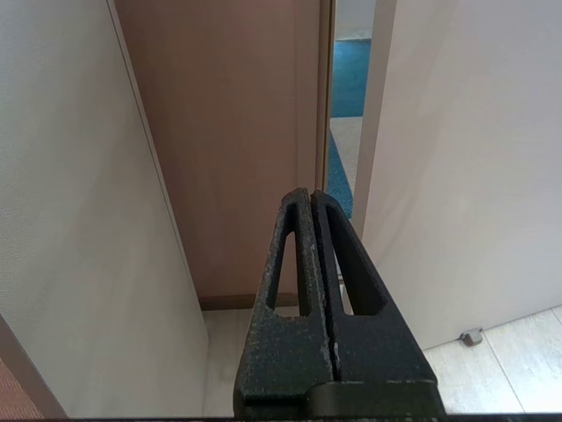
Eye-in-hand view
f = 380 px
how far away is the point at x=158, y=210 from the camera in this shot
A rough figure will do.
approximately 613 millimeters
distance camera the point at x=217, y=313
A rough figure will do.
approximately 952 millimeters
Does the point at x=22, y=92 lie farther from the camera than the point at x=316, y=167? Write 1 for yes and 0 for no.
0
